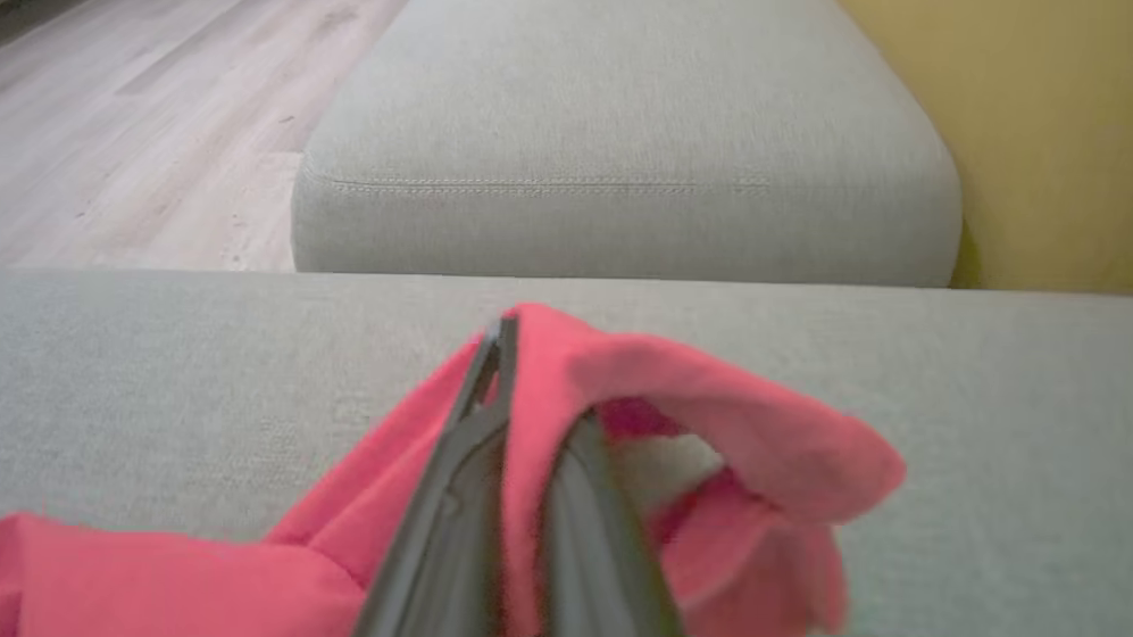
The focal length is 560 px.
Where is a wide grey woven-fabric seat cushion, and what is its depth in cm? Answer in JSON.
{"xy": [623, 110], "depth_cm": 45.4}
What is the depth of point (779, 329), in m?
0.263
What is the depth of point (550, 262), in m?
0.451
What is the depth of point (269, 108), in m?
1.314
